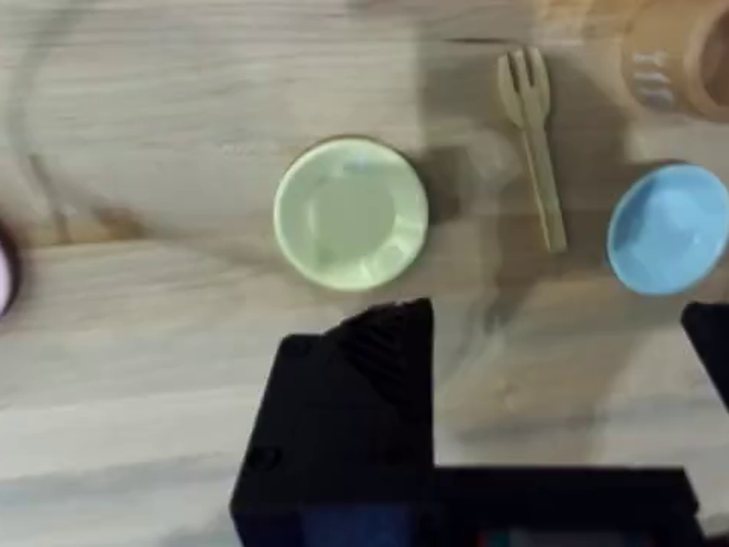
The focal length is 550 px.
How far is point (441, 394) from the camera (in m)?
0.351
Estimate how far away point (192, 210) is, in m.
0.280
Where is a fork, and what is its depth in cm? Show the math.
Location: (533, 145)
Opposite edges: (517, 49), (551, 251)
Size in pixels = √((551 - 517)² + (251 - 49)²) = 205 px
Real size ≈ 11.3 cm
Depth = focal length · real size / size in pixels = 550 · 11.3 / 205 = 30.3 cm
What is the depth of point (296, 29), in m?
0.258
